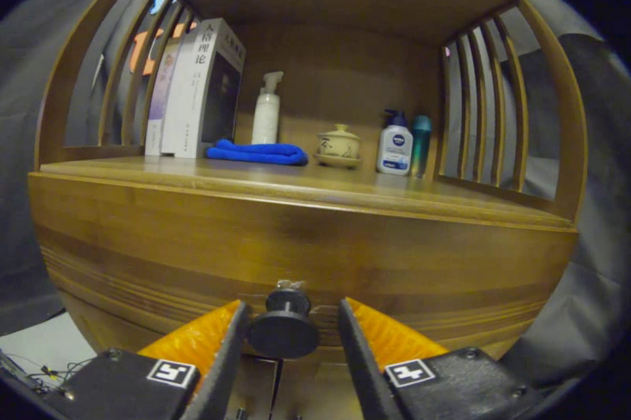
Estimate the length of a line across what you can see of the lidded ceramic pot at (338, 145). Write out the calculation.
Physical size ≈ 6.9 cm
Opposite edges: (317, 143), (359, 148)
Size in pixels = √((359 - 317)² + (148 - 143)²) = 42 px
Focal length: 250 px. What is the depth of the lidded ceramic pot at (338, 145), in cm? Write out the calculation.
Depth = focal length × physical size / size in pixels = 250 × 6.9 / 42 = 41.1 cm
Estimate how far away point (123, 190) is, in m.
0.136
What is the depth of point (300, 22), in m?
0.396
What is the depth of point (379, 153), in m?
0.441
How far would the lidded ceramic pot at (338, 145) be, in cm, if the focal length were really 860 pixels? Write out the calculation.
Depth = focal length × physical size / size in pixels = 860 × 6.9 / 42 = 141.3 cm
